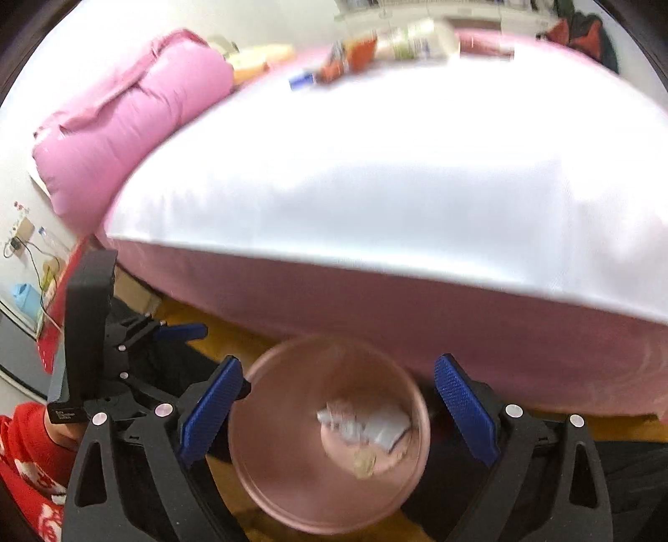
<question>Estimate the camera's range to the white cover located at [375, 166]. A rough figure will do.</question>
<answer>Around 117 millimeters.</answer>
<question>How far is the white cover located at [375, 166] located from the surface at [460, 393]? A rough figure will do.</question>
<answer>Around 109 millimeters.</answer>
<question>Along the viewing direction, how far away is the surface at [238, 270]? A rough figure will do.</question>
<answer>Around 210 millimeters.</answer>
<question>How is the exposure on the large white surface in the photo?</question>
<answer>It is very bright and looks washed out, with little detail visible.</answer>
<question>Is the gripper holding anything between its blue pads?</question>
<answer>No, the gripper is open and nothing is held between its pads.</answer>
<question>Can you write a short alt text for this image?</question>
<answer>An open gripper with blue pads hovers near a pink bin beside a white-topped surface with pink sides.</answer>
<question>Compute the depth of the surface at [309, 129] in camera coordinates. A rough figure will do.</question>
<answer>Around 154 millimeters.</answer>
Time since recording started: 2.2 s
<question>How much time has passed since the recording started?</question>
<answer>2.2 seconds have passed since the recording started.</answer>
